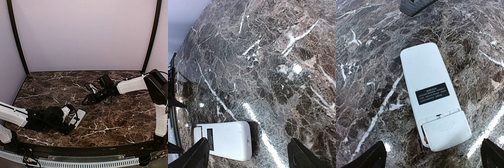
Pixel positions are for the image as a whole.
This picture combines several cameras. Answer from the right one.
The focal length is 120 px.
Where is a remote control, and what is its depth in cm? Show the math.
Location: (429, 91)
Edges: (411, 104), (454, 89)
Size in pixels = √((454 - 411)² + (104 - 89)²) = 46 px
Physical size ≈ 5.2 cm
Distance from the camera = focal length · physical size / size in pixels = 120 · 5.2 / 46 = 13.6 cm
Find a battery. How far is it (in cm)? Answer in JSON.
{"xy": [424, 139], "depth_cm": 12.1}
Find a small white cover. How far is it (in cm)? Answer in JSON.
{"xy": [446, 130], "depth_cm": 12.2}
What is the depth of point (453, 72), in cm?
16.6
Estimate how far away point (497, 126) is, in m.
0.138
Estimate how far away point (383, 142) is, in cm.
13.5
